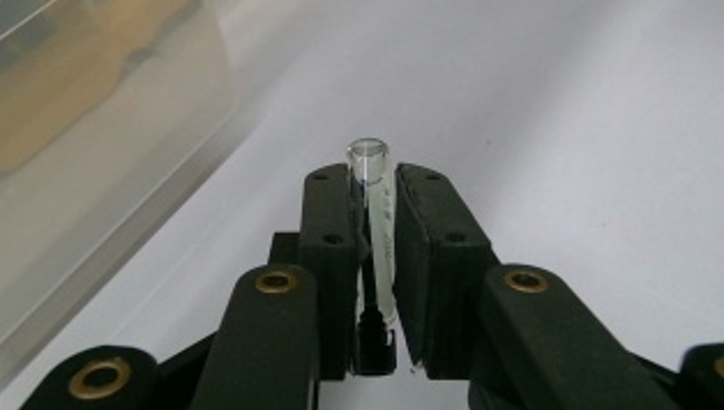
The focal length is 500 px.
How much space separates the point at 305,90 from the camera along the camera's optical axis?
187mm

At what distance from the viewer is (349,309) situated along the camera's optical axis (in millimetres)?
82

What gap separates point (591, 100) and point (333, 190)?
0.406 ft

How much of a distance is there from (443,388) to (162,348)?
7.7cm

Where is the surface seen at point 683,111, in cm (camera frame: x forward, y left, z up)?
(17.6, -11.0, 3.2)

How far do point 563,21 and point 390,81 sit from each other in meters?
0.076

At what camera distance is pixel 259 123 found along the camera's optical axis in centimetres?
17.9

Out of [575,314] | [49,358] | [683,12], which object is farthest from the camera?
[683,12]

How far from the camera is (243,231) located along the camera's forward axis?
156 millimetres

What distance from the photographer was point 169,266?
0.150 meters

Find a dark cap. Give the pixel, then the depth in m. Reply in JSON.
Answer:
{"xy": [374, 351], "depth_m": 0.091}

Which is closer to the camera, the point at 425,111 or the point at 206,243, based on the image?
the point at 206,243

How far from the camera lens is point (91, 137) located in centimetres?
11.2

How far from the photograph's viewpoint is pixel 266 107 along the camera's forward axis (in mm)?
183

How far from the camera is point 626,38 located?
0.197 m

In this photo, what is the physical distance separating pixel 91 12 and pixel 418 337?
88 millimetres

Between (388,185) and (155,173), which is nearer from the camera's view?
(388,185)

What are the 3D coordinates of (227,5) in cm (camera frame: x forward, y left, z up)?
(21.6, 5.9, 8.7)
